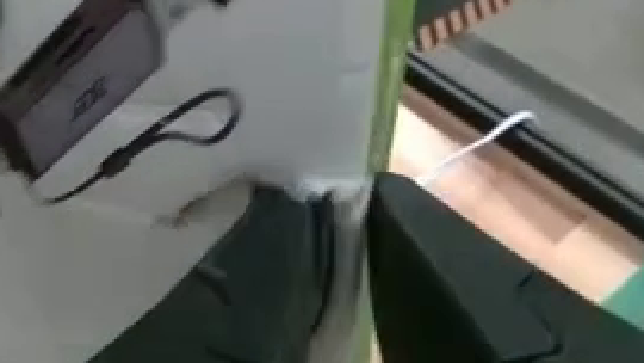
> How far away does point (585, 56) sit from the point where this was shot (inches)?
It's 85.0 inches away.
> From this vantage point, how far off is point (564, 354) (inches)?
Around 2.5 inches.
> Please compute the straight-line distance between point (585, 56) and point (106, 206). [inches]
Somewhere around 86.9 inches.
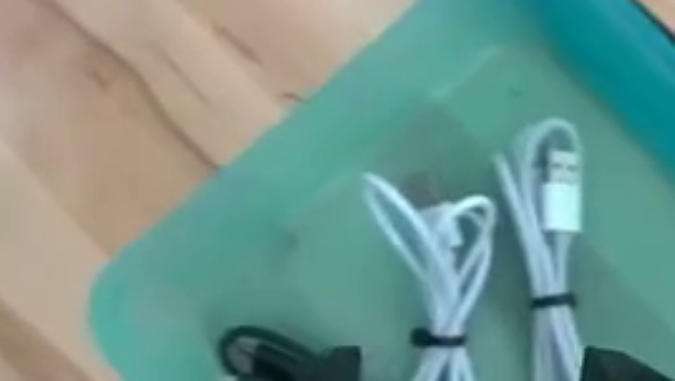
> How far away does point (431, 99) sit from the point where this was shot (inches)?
It's 12.1 inches away.
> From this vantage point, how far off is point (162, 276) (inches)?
Around 10.5 inches.
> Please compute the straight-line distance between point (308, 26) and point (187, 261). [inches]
Somewhere around 4.3 inches.
